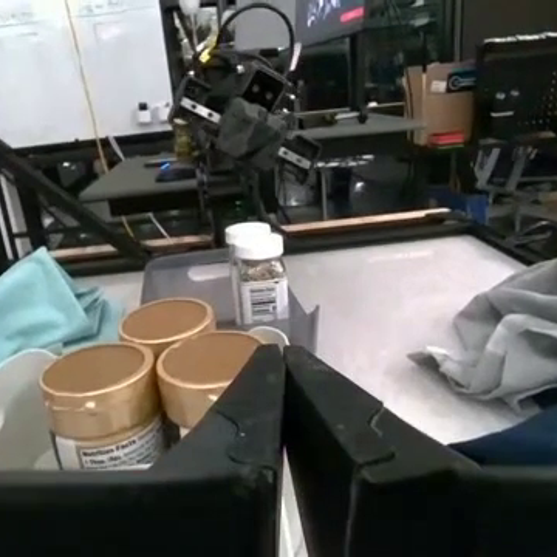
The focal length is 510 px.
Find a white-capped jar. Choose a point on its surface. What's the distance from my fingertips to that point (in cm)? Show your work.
Where the fingertips would meet: pixel (283, 366), depth ~ 10.9 cm
White-capped jar: pixel (262, 273), depth ~ 45.2 cm
Forward = object depth - fingertip depth = 45.2 - 10.9 = 34.3 cm
Right of the fingertips ~ 1.4 cm
Down from the fingertips ~ -2.5 cm
Straight-line distance = sqrt(forward**2 + right**2 + down**2) = sqrt(34.3**2 + 1.4**2 + (-2.5)**2) = 34.4 cm
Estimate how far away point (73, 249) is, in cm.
83.0
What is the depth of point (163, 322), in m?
0.306
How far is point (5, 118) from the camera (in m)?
2.942
